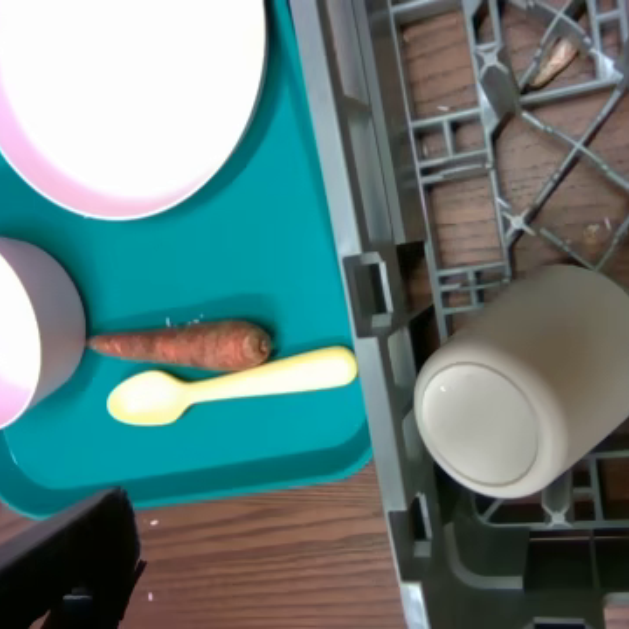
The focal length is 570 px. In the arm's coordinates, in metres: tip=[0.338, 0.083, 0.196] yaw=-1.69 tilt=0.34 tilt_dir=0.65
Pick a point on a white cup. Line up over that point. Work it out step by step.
White cup: at (533, 381)
Going straight down, the gripper lands at: (464, 368)
Offset right in the image ~ 0.021 m
Offset up in the image ~ -0.001 m
Image right, in the arm's axes = (cos(yaw), sin(yaw)) = (cos(-1.69), sin(-1.69)) = (-0.119, -0.993)
Image up, in the arm's axes = (-sin(yaw), cos(yaw)) = (0.993, -0.119)
Move = offset right * image right + offset up * image up = 0.021 * (-0.119, -0.993) + (-0.001) * (0.993, -0.119) = (-0.003, -0.021) m
Goal = tip + move = (0.338, 0.083) + (-0.003, -0.021) = (0.335, 0.062) m
Distance to move = sqrt((-0.003)**2 + (-0.021)**2) = 0.021 m
Already lined up (within 0.02 m)? 0.021 >= 0.02, so no
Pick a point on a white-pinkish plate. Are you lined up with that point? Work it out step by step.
White-pinkish plate: at (114, 81)
Going straight down, the gripper lands at: (464, 368)
Offset right in the image ~ -0.213 m
Offset up in the image ~ 0.119 m
Image right, in the arm's axes = (cos(yaw), sin(yaw)) = (cos(-1.69), sin(-1.69)) = (-0.119, -0.993)
Image up, in the arm's axes = (-sin(yaw), cos(yaw)) = (0.993, -0.119)
Move = offset right * image right + offset up * image up = -0.213 * (-0.119, -0.993) + 0.119 * (0.993, -0.119) = (0.144, 0.197) m
Goal = tip + move = (0.338, 0.083) + (0.144, 0.197) = (0.482, 0.280) m
Distance to move = sqrt(0.144**2 + 0.197**2) = 0.244 m
Lined up (within 0.02 m)? 0.244 >= 0.02, so no
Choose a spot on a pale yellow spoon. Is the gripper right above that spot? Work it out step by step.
Pale yellow spoon: at (152, 395)
Going straight down, the gripper lands at: (464, 368)
Offset right in the image ~ -0.195 m
Offset up in the image ~ -0.060 m
Image right, in the arm's axes = (cos(yaw), sin(yaw)) = (cos(-1.69), sin(-1.69)) = (-0.119, -0.993)
Image up, in the arm's axes = (-sin(yaw), cos(yaw)) = (0.993, -0.119)
Move = offset right * image right + offset up * image up = -0.195 * (-0.119, -0.993) + (-0.060) * (0.993, -0.119) = (-0.036, 0.201) m
Goal = tip + move = (0.338, 0.083) + (-0.036, 0.201) = (0.302, 0.284) m
Distance to move = sqrt((-0.036)**2 + 0.201**2) = 0.204 m
Lined up (within 0.02 m)? 0.204 >= 0.02, so no
